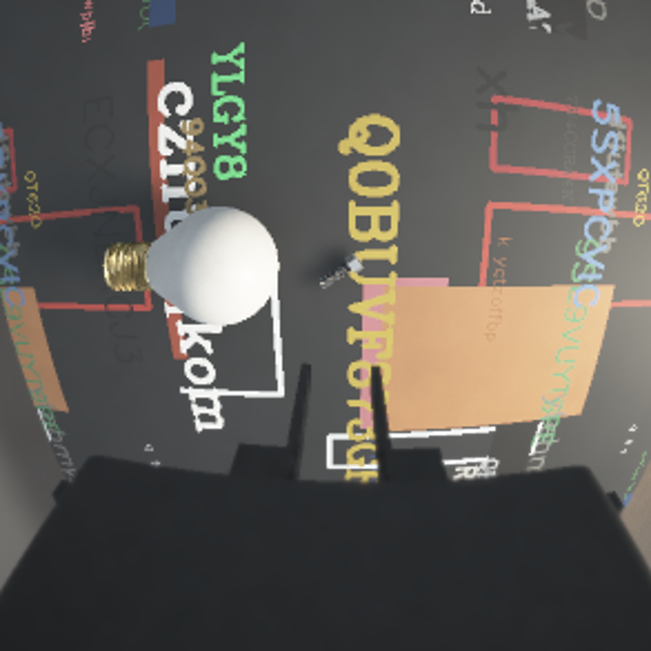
Of the bulb at (201, 265) and the bolt at (343, 269), which one is farther from the camera?
Answer: bolt
Camera-wise, pixel (145, 236) or pixel (523, 136), which is closer?
Answer: pixel (523, 136)
I need to know if pixel (272, 158) is closer than 30 centimetres to the camera. Answer yes or no.
Answer: Yes
Depth estimate for pixel (147, 265), please. Use cm. Round it. Number only.
Answer: 18
